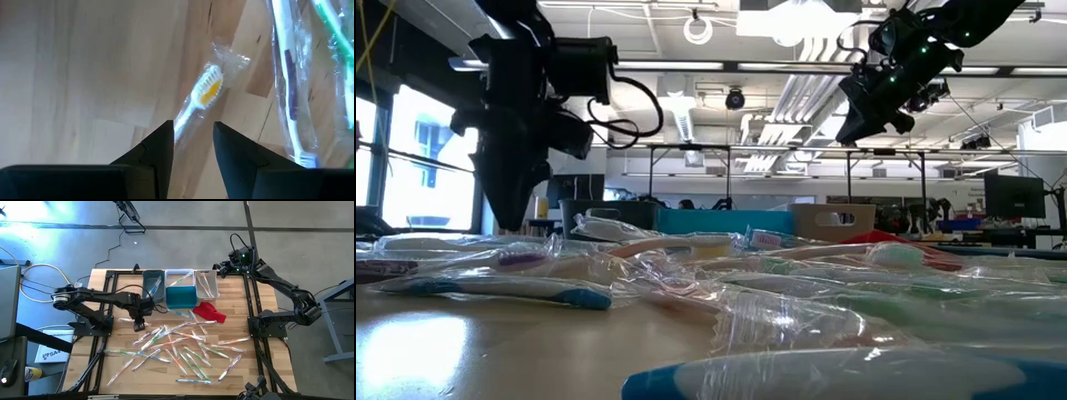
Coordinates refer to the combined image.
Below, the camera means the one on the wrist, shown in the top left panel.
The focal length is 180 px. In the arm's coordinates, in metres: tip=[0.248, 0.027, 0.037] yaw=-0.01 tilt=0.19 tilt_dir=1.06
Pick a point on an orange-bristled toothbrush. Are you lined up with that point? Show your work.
Orange-bristled toothbrush: at (200, 100)
Where the gripper would land: (187, 116)
Error right in the picture ≈ 0.008 m
Error up in the picture ≈ 0.015 m
Picture right, in the arm's axes = (cos(yaw), sin(yaw)) = (cos(-0.01), sin(-0.01)) = (1.000, -0.010)
Picture up, in the arm's axes = (-sin(yaw), cos(yaw)) = (0.010, 1.000)
Move = error right × picture right + error up × picture up = 0.008 × (1.000, -0.010) + 0.015 × (0.010, 1.000) = (0.008, 0.015) m
Target = tip + move = (0.248, 0.027) + (0.008, 0.015) = (0.256, 0.042) m
Distance to move = √(0.008² + 0.015²) = 0.017 m
Lined up (within 0.02 m)? 0.017 < 0.02, so yes
